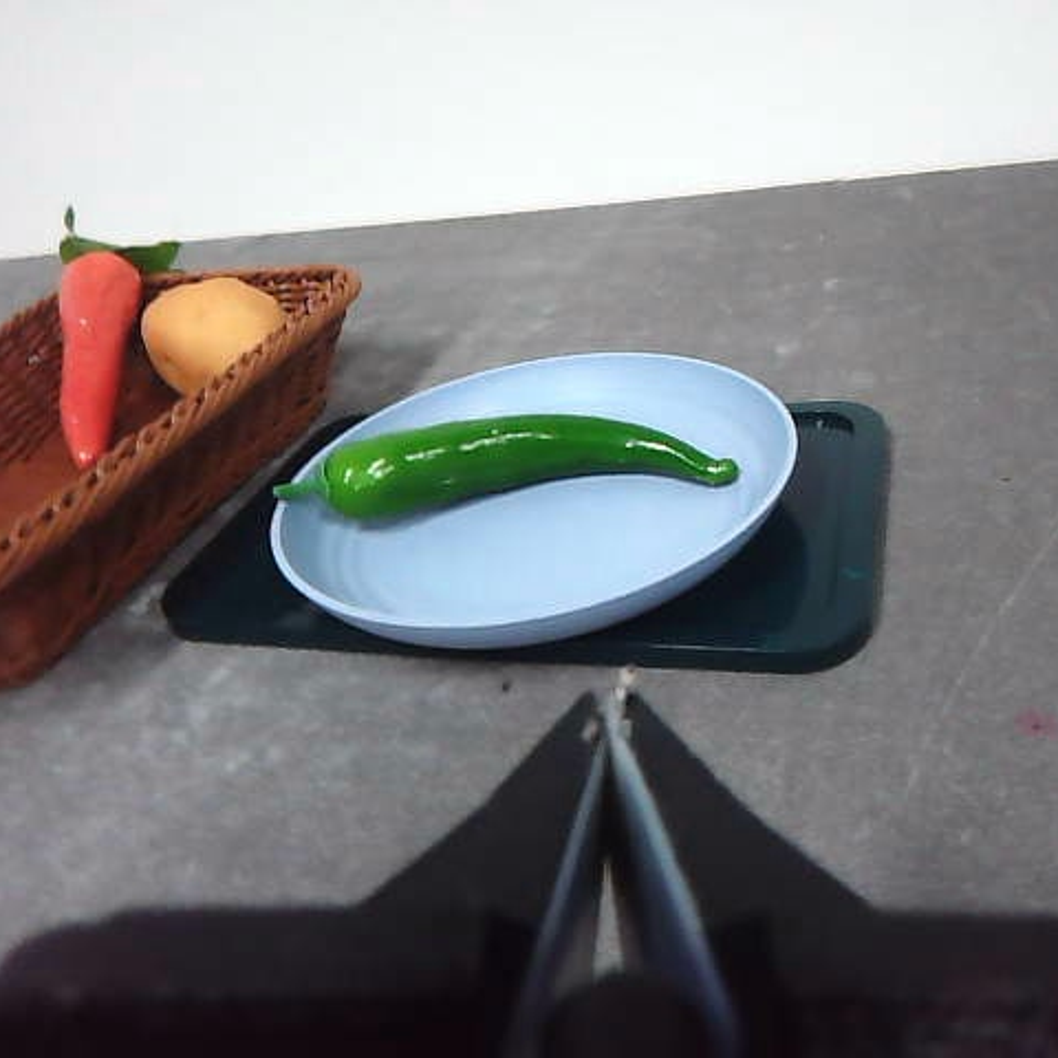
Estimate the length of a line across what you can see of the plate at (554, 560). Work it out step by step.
Actual size: about 18.8 cm
Opposite edges: (278, 566), (793, 437)
Size in pixels = sqrt((793 - 278)^2 + (566 - 437)^2) = 531 px
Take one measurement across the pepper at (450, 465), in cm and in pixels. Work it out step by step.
Actual size: about 15.5 cm
Opposite edges: (293, 481), (686, 443)
Size in pixels = sqrt((686 - 293)^2 + (481 - 443)^2) = 395 px
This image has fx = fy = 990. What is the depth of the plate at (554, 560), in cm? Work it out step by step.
Distance from the camera = focal length * actual size / size in pixels = 990 * 18.8 / 531 = 35.1 cm
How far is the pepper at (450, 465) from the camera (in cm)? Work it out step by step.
Distance from the camera = focal length * actual size / size in pixels = 990 * 15.5 / 395 = 38.8 cm
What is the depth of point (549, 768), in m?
0.104
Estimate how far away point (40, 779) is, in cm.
31.9
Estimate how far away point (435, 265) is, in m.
0.690
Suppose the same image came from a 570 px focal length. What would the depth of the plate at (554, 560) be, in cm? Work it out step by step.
Distance from the camera = focal length * actual size / size in pixels = 570 * 18.8 / 531 = 20.2 cm
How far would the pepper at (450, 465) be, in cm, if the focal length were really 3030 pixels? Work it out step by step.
Distance from the camera = focal length * actual size / size in pixels = 3030 * 15.5 / 395 = 118.9 cm
